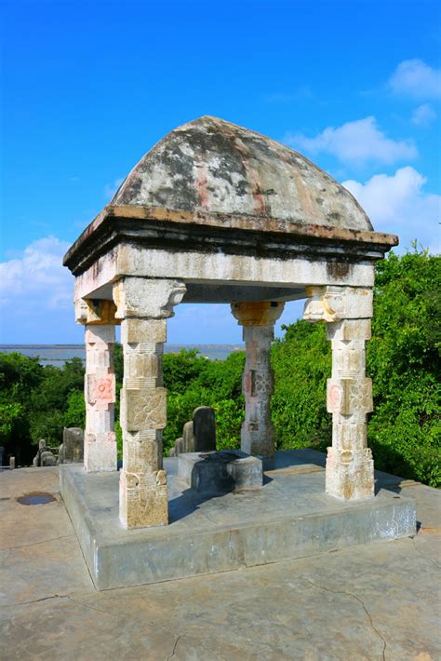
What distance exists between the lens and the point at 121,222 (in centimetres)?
530

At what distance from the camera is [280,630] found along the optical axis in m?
4.31

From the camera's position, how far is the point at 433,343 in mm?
11859

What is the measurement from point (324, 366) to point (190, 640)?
35.8ft

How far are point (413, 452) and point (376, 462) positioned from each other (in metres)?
0.78

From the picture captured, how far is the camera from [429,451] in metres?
10.8

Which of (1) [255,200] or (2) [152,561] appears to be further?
(1) [255,200]

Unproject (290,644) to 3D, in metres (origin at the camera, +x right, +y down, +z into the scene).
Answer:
(0.52, 2.33, 4.12)

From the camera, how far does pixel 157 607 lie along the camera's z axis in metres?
4.65

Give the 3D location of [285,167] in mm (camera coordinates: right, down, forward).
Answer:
(771, -1946, 6609)

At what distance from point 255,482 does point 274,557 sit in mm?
1426

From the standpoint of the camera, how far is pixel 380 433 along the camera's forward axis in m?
12.1

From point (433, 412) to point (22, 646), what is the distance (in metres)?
10.0

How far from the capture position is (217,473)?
6.84 meters

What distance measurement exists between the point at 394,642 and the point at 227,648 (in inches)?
49.7

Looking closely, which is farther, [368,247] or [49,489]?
[49,489]

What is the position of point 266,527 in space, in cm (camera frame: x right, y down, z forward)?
(46, 197, 556)

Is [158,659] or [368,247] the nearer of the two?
[158,659]

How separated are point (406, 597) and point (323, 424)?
8756 mm

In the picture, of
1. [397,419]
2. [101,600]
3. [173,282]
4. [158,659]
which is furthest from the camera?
[397,419]

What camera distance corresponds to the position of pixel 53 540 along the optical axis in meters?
6.18

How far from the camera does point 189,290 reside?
8.88 meters

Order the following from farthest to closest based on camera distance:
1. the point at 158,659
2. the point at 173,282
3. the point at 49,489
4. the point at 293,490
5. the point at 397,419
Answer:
the point at 397,419 > the point at 49,489 > the point at 293,490 > the point at 173,282 > the point at 158,659
